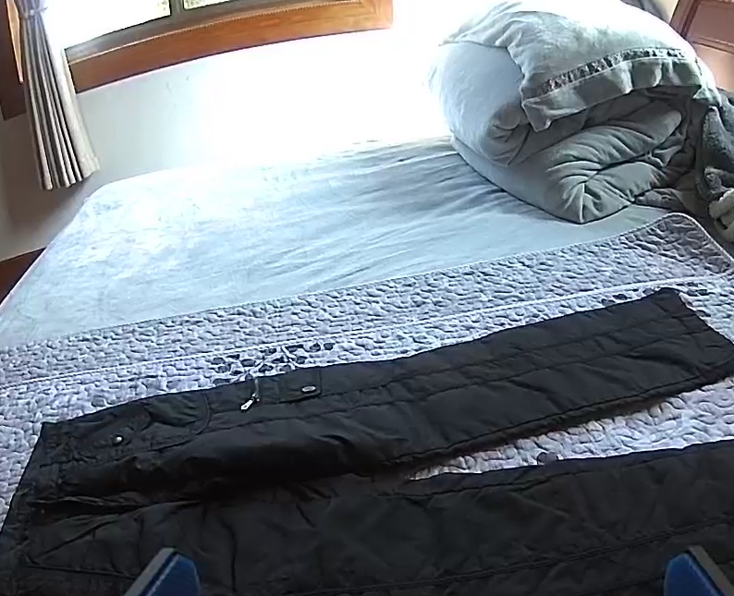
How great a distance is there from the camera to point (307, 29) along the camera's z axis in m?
2.04

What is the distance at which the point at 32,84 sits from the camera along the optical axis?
1.83 m

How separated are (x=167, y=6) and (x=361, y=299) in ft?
6.02

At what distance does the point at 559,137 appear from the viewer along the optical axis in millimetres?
1109

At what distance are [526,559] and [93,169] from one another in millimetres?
2223

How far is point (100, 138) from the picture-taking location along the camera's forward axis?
7.002 feet

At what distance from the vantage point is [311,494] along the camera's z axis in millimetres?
555

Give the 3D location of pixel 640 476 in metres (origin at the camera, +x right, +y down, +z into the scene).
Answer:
(0.275, 0.174, 0.502)

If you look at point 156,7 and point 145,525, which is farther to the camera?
point 156,7

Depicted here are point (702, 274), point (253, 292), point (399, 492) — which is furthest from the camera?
point (253, 292)

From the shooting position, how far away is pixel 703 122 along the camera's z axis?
3.420ft

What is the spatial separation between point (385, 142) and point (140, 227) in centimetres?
76.0

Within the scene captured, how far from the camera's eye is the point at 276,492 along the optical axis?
22.06 inches

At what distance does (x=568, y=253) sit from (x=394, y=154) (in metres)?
0.77

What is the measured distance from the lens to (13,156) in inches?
83.27

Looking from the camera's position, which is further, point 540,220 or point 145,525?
point 540,220

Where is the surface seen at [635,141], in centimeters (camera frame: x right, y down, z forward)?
(56.0, -35.7, 109.1)

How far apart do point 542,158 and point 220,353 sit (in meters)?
0.75

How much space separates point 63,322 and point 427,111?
5.526ft

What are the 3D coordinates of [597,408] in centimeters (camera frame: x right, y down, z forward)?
(26.5, 12.3, 60.3)

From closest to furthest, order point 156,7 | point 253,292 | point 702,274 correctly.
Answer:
point 702,274, point 253,292, point 156,7

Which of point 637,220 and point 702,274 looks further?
point 637,220

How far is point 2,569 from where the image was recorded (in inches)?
18.81
